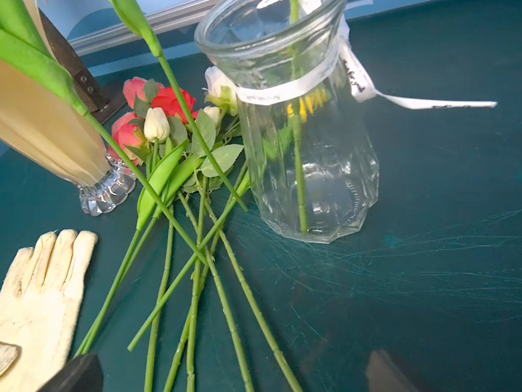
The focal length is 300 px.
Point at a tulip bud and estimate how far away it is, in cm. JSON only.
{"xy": [157, 129], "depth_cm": 40.1}
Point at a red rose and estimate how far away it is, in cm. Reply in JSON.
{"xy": [163, 101], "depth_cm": 43.0}
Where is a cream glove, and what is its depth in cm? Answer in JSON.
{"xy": [19, 355], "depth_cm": 32.3}
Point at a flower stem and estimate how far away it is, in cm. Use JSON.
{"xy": [239, 270], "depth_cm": 28.9}
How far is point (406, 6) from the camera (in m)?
0.46
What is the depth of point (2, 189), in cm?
59.6
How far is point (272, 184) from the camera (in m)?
0.24
